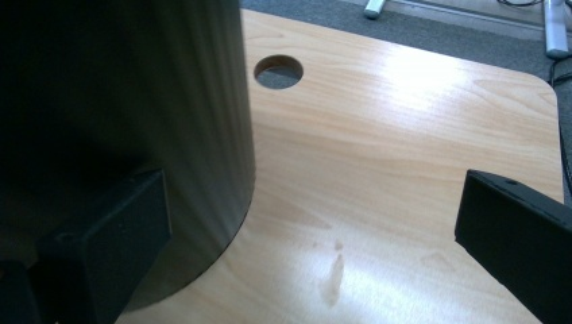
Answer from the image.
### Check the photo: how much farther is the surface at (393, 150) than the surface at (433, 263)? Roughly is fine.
0.05 metres

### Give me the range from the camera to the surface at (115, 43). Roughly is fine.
0.08 metres

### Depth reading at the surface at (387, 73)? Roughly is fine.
0.29 metres

